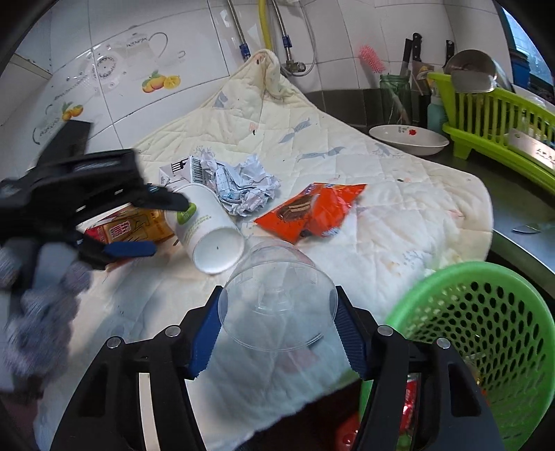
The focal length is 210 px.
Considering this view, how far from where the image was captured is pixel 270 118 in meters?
0.439

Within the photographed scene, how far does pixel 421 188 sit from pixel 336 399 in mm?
259

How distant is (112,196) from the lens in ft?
0.375

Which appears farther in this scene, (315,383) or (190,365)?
(315,383)

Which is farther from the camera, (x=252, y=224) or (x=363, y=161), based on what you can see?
(x=363, y=161)

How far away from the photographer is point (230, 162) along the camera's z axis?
423mm

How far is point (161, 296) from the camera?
19.7 cm

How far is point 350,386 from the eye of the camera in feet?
0.356

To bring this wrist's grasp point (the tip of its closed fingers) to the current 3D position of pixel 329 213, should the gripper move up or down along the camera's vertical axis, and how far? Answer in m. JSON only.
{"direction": "up", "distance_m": 0.058}

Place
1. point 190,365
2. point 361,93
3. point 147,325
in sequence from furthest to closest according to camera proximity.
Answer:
point 361,93 > point 147,325 > point 190,365

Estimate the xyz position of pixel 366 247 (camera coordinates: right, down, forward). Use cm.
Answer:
(8.4, 1.1, 18.7)

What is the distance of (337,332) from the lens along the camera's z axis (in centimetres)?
13.7

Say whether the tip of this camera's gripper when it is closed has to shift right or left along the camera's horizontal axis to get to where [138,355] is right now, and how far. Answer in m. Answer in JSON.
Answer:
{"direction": "left", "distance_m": 0.055}

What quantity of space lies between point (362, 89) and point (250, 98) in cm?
34.0

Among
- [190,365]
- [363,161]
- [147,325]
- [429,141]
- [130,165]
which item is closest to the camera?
[190,365]

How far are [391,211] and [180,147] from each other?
0.445m

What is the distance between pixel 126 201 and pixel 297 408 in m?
0.185

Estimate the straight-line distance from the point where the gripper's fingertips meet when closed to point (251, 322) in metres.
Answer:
0.030

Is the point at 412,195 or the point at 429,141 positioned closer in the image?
the point at 412,195

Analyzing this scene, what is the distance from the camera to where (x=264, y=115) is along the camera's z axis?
0.435 metres

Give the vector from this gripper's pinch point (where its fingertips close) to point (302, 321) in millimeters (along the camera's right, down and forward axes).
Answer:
(16, 20, 3)

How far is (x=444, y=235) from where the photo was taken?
7.12 inches

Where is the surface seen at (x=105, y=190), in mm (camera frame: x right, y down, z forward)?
(-110, -29, 103)

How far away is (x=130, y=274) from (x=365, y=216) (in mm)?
305

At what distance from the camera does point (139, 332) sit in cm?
16.5

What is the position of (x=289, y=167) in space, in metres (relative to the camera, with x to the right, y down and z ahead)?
(0.022, -0.120, 0.360)
